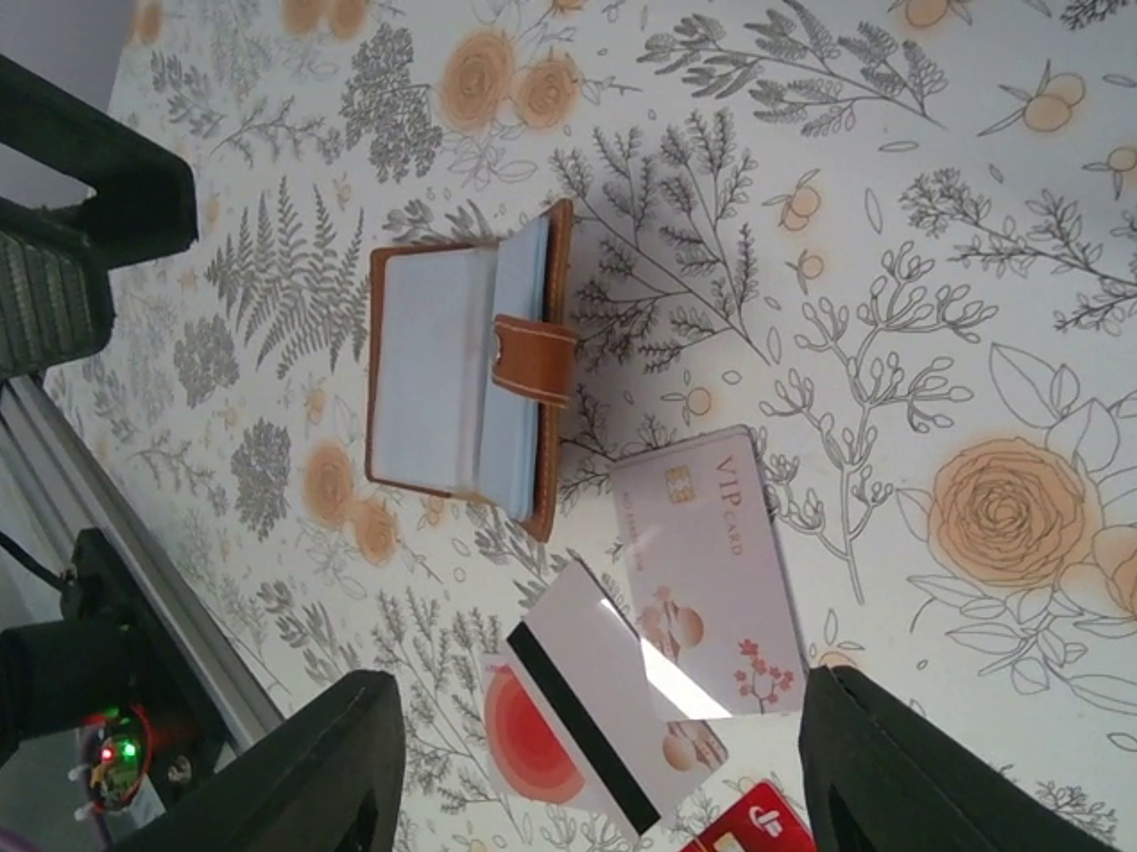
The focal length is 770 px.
To reach the card holder at (532, 344), does the pale VIP card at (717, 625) need to go left or right, judging by the image? left
In image coordinates, must the pale VIP card move up or down to reach the card holder at (532, 344)? up
